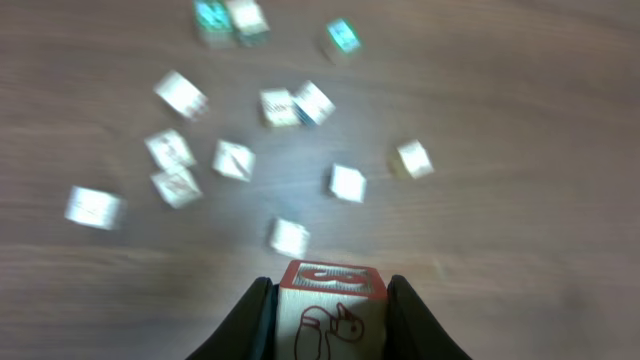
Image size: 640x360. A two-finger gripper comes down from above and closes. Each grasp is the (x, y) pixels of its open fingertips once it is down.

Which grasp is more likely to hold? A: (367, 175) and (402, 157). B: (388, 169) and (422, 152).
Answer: B

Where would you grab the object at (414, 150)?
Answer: [[385, 175], [425, 149]]

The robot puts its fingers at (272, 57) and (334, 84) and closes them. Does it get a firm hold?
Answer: No

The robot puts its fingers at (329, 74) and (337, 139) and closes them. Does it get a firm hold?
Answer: No

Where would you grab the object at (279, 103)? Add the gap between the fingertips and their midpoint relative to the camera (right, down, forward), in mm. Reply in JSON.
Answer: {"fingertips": [[292, 86], [295, 133]], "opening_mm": 55, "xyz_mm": [-31, -81, 372]}

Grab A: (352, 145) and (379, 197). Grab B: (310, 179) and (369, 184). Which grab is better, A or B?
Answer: B

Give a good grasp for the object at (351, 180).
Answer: [[315, 177], [365, 189]]

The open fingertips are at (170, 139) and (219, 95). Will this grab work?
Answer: No

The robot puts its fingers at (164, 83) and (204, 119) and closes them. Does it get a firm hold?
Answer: Yes

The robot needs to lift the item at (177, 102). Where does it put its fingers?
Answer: [[149, 115], [217, 86]]

